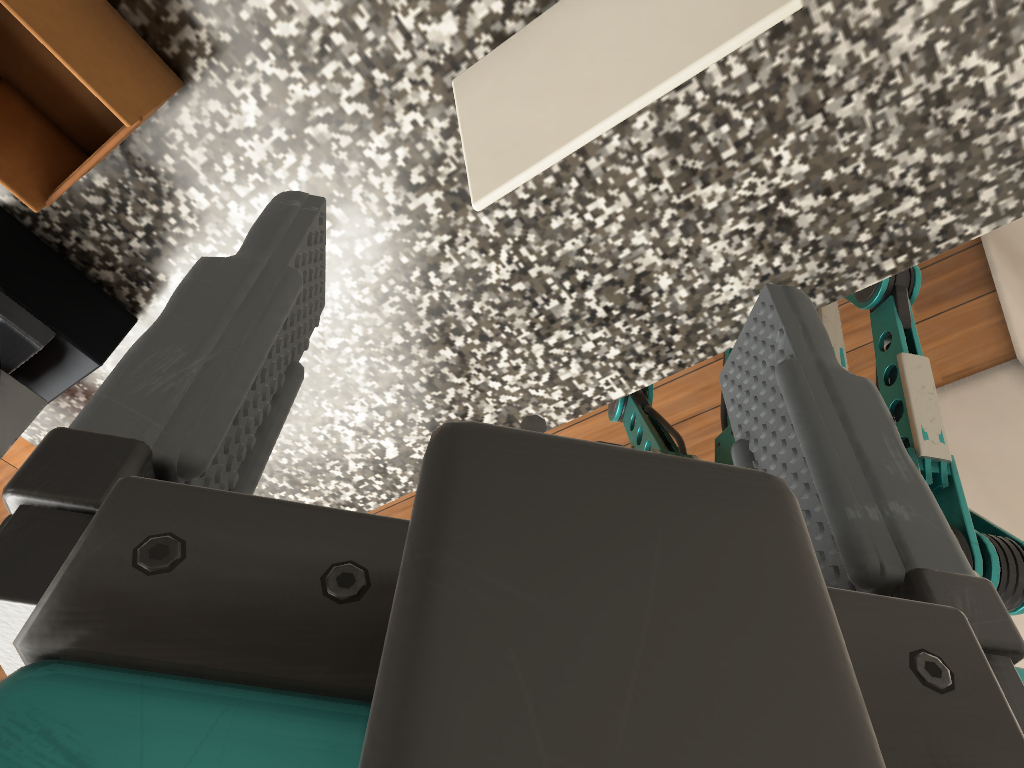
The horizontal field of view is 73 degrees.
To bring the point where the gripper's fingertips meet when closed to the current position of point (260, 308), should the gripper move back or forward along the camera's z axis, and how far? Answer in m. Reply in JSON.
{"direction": "back", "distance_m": 0.044}

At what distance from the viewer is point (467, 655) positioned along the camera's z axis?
4.2 centimetres

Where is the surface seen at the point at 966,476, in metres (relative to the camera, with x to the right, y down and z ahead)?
(0.931, 0.189, 1.426)

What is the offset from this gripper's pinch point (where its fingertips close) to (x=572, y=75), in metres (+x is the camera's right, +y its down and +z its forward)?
(0.019, -0.106, 0.129)

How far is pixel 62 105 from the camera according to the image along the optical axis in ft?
1.21

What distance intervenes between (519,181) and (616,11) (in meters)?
0.08

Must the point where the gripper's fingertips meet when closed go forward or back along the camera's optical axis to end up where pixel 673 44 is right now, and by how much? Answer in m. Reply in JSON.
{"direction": "forward", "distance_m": 0.103}

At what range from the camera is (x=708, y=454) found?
1.78 m

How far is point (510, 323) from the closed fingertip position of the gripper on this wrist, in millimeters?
292

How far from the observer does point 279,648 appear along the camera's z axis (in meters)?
0.06

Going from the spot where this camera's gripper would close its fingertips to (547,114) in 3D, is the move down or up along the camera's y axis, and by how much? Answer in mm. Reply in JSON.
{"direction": "up", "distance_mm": 90}

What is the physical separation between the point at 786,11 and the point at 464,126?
14.0cm

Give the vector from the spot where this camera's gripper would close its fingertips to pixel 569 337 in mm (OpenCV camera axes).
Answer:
(32, -10, 296)

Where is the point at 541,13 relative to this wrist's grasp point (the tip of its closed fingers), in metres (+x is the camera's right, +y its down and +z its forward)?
(0.008, -0.156, 0.174)

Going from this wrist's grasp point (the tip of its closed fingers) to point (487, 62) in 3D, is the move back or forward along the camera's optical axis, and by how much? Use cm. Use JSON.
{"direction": "forward", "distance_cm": 16.9}

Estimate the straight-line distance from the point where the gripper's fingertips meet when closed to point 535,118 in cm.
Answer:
15.9

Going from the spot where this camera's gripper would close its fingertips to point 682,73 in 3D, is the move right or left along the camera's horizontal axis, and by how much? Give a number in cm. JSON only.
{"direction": "right", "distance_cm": 5.6}

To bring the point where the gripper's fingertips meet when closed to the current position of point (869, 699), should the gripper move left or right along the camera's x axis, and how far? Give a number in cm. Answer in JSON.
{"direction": "right", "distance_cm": 2.9}

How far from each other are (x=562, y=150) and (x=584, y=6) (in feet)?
0.25

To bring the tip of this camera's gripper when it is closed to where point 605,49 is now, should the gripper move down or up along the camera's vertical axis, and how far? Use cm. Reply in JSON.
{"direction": "up", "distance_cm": 11.4}
